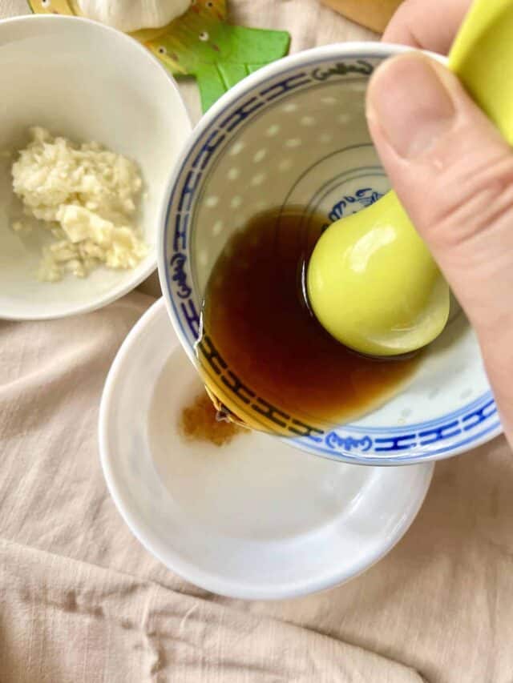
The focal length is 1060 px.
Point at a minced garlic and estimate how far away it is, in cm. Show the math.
Location: (79, 204)
Opposite edges: (34, 129), (118, 267)
Span in the image = √((118 − 34)² + (267 − 129)²) = 162 px
Real span ≈ 5.4 cm
Distance = focal length × real span ÷ span in the image = 1060 × 5.4 ÷ 162 = 35.3 cm
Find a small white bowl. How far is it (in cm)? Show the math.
Location: (239, 487)
Opposite edges: (102, 410), (373, 561)
Span in the image = √((373 − 102)² + (561 − 410)²) = 310 px
Real span ≈ 10.2 cm
Distance = focal length × real span ÷ span in the image = 1060 × 10.2 ÷ 310 = 34.9 cm
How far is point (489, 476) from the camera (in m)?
0.355
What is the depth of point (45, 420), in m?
0.363
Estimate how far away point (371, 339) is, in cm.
27.9
